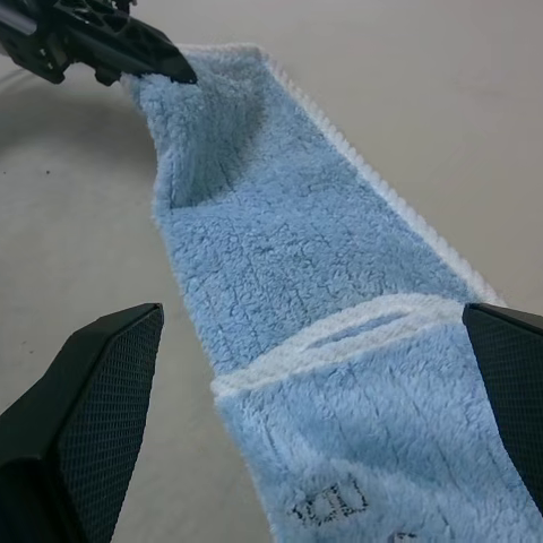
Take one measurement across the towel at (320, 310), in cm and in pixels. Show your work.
Real size ≈ 11.4 cm
Edges: (205, 349), (465, 263)
Size in pixels = √((465 - 205)² + (349 - 263)²) = 274 px
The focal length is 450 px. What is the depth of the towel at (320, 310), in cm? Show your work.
Depth = focal length · real size / size in pixels = 450 · 11.4 / 274 = 18.7 cm
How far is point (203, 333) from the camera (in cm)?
18.4
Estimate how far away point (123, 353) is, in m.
0.078
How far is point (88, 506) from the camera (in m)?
0.062
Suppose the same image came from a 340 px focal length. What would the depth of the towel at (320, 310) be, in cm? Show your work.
Depth = focal length · real size / size in pixels = 340 · 11.4 / 274 = 14.1 cm
